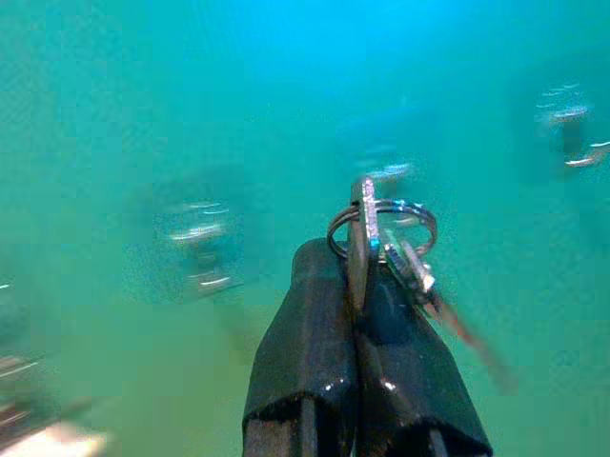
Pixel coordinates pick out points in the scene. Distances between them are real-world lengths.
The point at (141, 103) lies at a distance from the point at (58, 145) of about 3 centimetres.
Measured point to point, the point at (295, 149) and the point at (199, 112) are 4 centimetres apart.
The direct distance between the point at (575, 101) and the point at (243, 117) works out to 15 centimetres.
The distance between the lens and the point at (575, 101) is 17 centimetres.
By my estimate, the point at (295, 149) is 16 centimetres from the camera.
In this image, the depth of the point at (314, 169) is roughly 16 centimetres.
